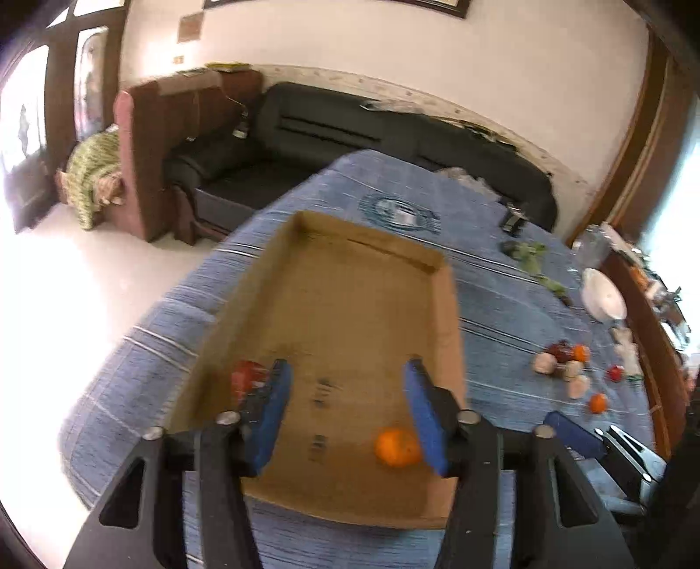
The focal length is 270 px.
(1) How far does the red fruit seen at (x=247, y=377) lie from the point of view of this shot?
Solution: Estimated at 17.3 cm.
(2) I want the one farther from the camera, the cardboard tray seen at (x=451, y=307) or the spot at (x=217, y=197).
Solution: Looks like the spot at (x=217, y=197).
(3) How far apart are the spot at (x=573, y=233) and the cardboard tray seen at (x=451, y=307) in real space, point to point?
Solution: Somewhere around 163.5 cm.
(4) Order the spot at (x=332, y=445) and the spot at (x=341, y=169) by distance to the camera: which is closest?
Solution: That would be the spot at (x=332, y=445).
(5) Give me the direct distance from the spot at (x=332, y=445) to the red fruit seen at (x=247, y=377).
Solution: I'd say 8.0 cm.
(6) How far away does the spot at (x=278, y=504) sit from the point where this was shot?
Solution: 11.5 cm or so.
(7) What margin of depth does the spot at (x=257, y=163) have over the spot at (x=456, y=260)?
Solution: Depth difference is 91.2 cm.
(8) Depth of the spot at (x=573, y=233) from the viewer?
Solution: 120.9 cm from the camera.
